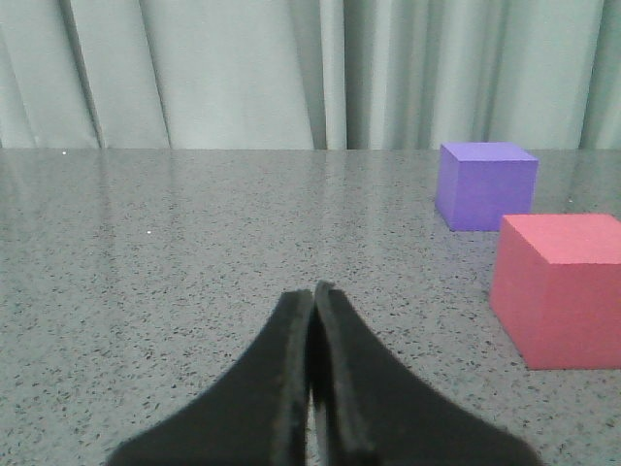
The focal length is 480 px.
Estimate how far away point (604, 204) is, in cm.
44.6
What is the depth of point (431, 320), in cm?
27.7
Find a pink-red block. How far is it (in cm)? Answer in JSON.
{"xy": [555, 296], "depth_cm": 22.4}
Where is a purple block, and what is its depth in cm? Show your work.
Pixel: (486, 179)
Edge pixels: (437, 186), (534, 186)
Size in the image = 534 - 437 = 97 px
Real size ≈ 8.0 cm
Distance = focal length * real size / size in the image = 480 * 8.0 / 97 = 39.6 cm
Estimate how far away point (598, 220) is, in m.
0.26
